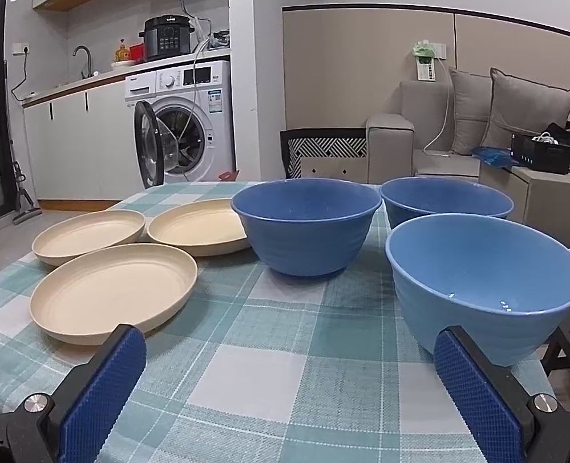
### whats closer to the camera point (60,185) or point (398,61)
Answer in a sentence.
Checking point (60,185) against point (398,61), the one with less depth is point (398,61).

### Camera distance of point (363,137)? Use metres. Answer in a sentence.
Relative to the camera, point (363,137) sits at a depth of 2.00m.

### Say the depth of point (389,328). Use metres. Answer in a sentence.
Seen from the camera, point (389,328) lies at a depth of 0.30m.

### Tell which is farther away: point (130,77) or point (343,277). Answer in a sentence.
Between point (130,77) and point (343,277), the greater distance from the camera belongs to point (130,77).

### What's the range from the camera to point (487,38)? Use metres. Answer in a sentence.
Point (487,38) is at a depth of 1.58m.

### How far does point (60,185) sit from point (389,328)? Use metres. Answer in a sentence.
The real-world distance between point (389,328) and point (60,185) is approximately 2.62m.

